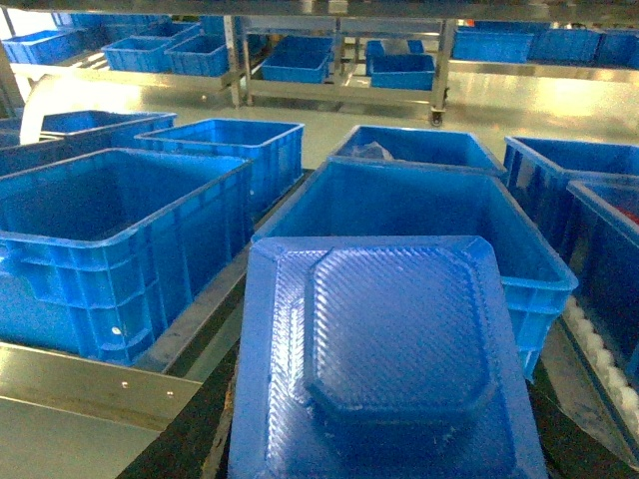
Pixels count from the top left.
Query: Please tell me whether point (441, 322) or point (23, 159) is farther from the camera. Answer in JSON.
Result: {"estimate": "point (23, 159)"}
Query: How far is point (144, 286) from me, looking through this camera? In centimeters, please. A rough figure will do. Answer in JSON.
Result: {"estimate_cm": 47}
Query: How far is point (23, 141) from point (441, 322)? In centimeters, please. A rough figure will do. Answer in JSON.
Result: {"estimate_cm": 110}
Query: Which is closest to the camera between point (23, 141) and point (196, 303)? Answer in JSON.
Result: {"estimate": "point (196, 303)"}
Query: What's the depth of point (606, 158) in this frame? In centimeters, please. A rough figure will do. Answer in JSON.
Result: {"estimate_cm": 112}
